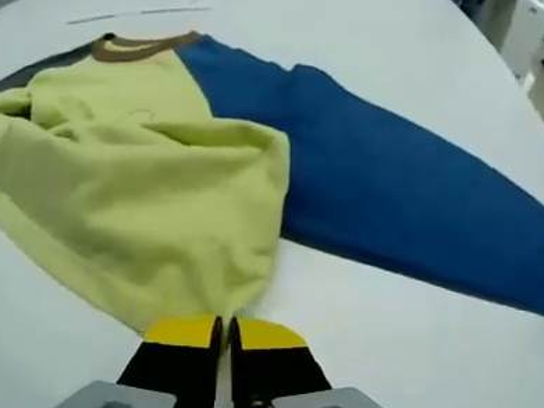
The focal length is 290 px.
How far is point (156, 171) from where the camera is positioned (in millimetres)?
142

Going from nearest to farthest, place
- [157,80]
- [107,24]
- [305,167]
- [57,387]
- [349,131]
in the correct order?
[57,387] → [305,167] → [349,131] → [157,80] → [107,24]

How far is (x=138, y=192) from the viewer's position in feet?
0.46

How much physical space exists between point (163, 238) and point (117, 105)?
0.15 metres

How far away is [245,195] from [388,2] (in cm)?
46.6

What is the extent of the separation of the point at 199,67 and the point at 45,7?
0.72 metres

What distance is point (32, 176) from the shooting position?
5.67 inches

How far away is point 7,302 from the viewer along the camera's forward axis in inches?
4.75

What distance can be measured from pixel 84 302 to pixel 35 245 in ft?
0.18

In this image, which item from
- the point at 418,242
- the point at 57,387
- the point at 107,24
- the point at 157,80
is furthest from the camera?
the point at 107,24

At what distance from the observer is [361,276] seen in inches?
5.84

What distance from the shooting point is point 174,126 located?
161 mm

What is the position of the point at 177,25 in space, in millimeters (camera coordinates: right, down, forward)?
(-113, -227, 312)

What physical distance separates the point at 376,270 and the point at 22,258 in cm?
21.5

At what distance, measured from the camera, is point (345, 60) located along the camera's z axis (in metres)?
0.26

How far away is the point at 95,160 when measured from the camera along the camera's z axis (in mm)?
136

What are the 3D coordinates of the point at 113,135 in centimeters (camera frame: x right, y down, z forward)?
(-9.5, -4.1, 15.6)

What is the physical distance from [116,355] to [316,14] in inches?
16.22

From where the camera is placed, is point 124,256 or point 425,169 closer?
point 124,256

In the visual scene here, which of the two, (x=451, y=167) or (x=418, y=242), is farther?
(x=451, y=167)

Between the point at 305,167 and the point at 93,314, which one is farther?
the point at 305,167

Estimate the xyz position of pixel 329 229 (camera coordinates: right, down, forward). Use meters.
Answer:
(0.031, 0.014, 0.159)

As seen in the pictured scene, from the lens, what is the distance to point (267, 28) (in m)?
0.30
